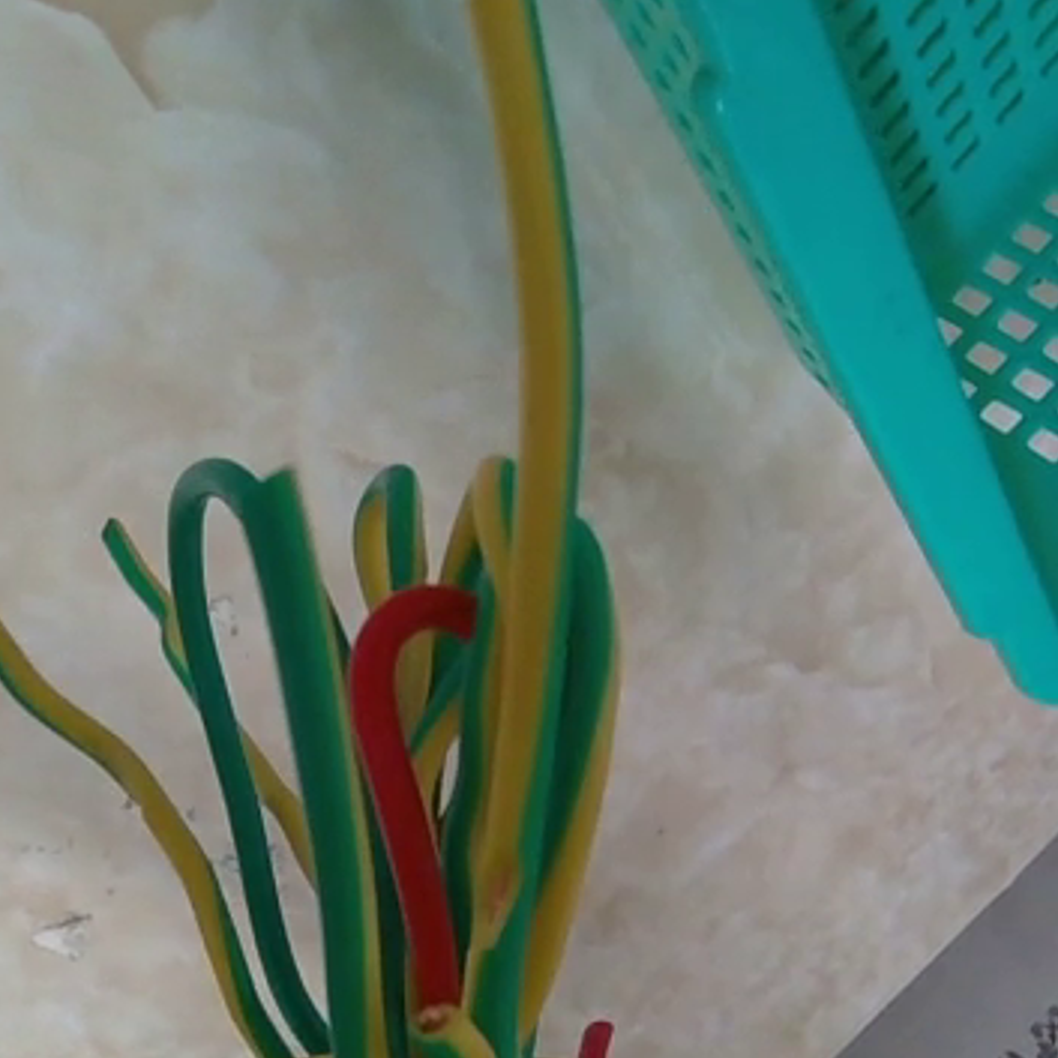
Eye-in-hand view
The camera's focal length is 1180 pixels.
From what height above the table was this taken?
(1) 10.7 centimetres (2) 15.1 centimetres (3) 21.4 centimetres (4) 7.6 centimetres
3

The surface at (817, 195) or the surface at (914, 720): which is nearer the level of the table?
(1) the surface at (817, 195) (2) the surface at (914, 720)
2

